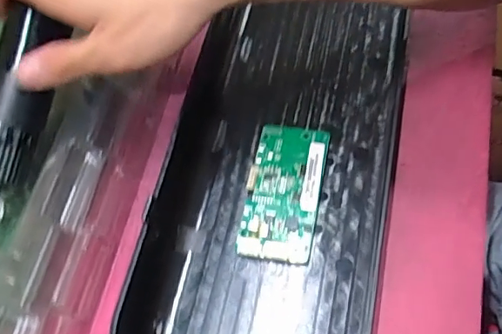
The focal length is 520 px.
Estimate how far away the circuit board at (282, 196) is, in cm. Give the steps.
Edge pixels: (294, 127), (270, 262)
True size ≈ 9.1 cm
Size in pixels = sqrt((294 - 270)^2 + (262 - 127)^2) = 137 px
Distance = focal length * true size / size in pixels = 520 * 9.1 / 137 = 34.5 cm
